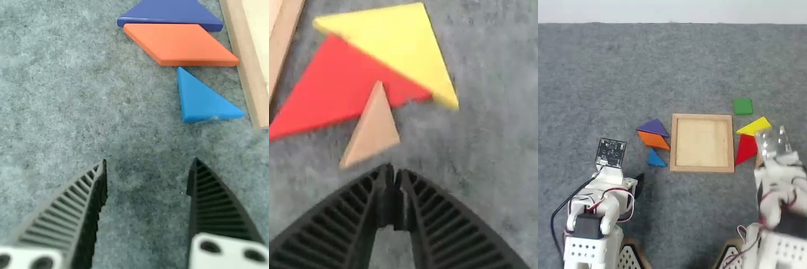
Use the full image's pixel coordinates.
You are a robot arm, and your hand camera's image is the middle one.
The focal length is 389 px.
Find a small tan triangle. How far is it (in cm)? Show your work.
Position in the image: (372, 129)
Endpoints: (357, 123), (399, 141)
Span in pixels = √((399 - 357)² + (141 - 123)²) = 46 px
True span ≈ 2.5 cm
Depth = focal length × true span / span in pixels = 389 × 2.5 / 46 = 21.1 cm
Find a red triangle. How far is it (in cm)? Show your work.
Position in the image: (326, 99)
Endpoints: (326, 38), (348, 119)
Span in pixels = √((348 - 326)² + (119 - 38)²) = 84 px
True span ≈ 4.8 cm
Depth = focal length × true span / span in pixels = 389 × 4.8 / 84 = 22.2 cm
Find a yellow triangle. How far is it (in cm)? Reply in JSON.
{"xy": [395, 41], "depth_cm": 23.4}
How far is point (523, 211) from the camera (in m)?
0.239
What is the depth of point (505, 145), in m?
0.247
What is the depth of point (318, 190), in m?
0.200
